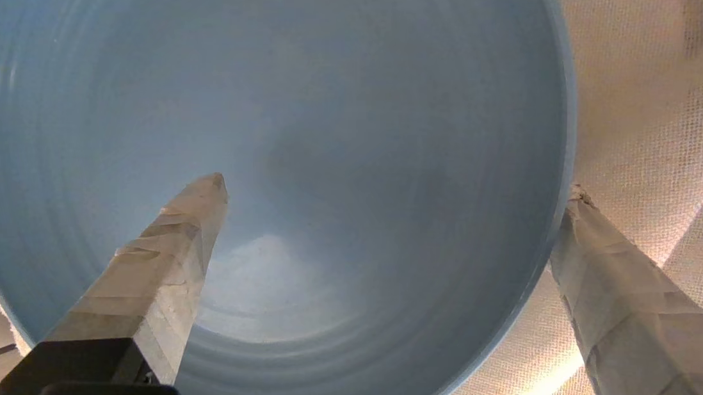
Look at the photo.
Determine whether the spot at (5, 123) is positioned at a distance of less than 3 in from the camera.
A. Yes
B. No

B. No

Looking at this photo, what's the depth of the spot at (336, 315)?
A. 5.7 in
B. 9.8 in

A. 5.7 in

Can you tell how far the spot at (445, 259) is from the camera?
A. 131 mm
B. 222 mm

A. 131 mm

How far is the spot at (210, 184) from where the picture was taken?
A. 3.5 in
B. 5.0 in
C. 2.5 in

B. 5.0 in

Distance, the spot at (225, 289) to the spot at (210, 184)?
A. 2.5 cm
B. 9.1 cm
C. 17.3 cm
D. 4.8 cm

D. 4.8 cm

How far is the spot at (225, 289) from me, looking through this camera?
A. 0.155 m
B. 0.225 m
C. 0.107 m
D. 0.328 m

A. 0.155 m

